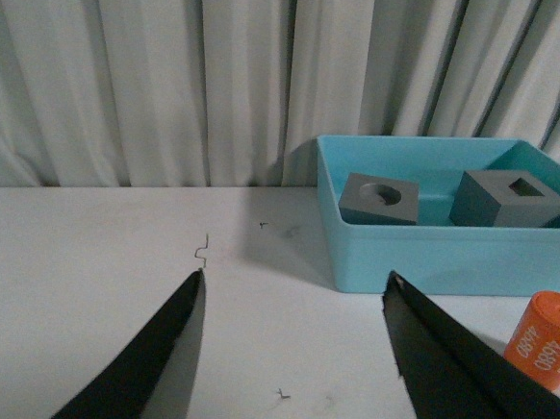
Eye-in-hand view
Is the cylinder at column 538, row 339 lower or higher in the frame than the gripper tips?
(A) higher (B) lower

(B) lower

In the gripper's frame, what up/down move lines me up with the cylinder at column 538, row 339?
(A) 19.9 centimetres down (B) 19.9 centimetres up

(A) 19.9 centimetres down

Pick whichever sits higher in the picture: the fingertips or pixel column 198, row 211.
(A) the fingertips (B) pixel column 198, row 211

(B) pixel column 198, row 211

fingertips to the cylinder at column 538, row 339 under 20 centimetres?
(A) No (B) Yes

(A) No

